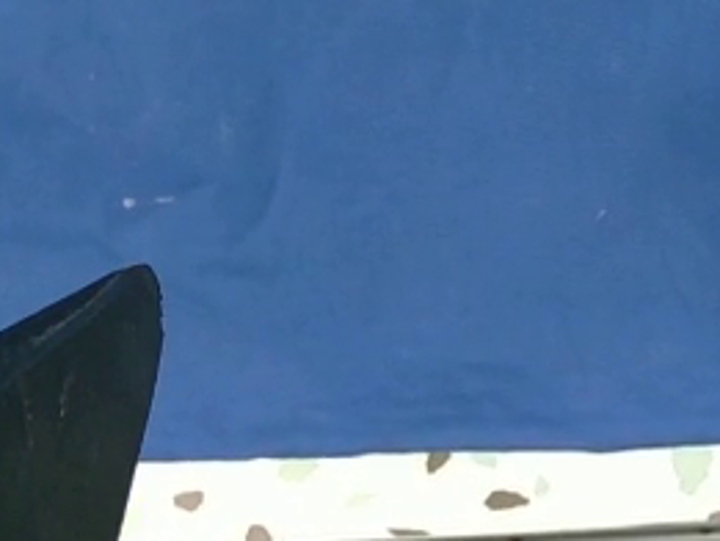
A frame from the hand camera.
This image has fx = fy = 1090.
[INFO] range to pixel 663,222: 27.8 cm.
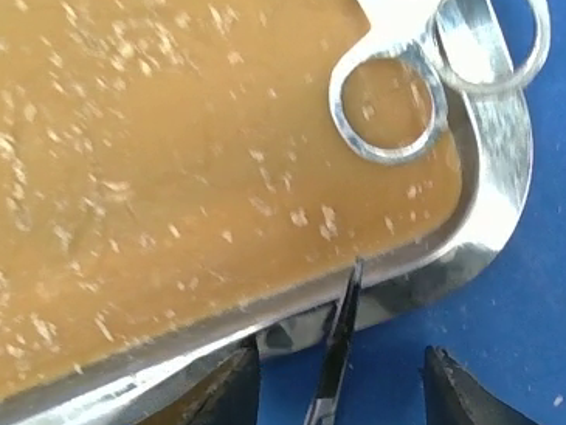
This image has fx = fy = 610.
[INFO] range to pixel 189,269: 15.5 cm.
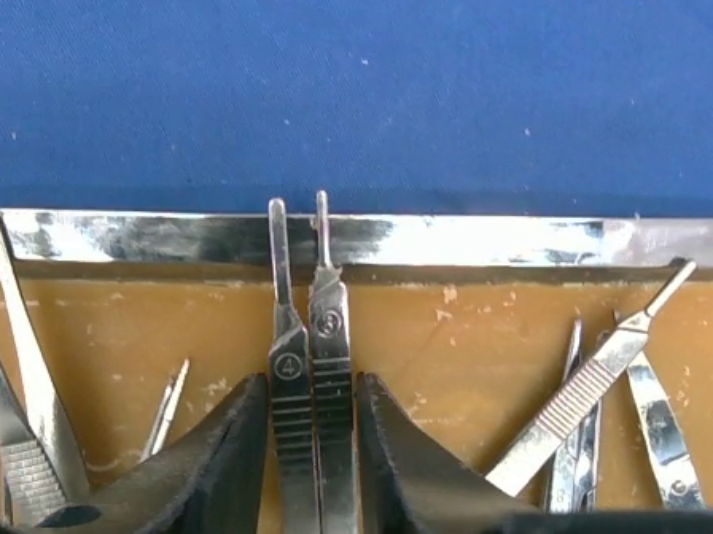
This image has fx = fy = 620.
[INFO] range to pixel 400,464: 8.9 cm.
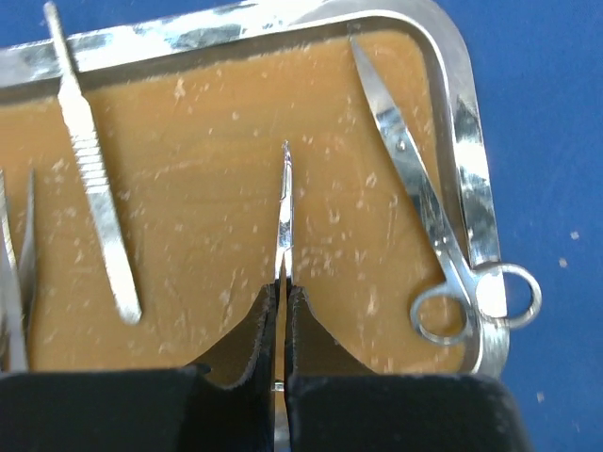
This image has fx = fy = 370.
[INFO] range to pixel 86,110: 14.2 cm.
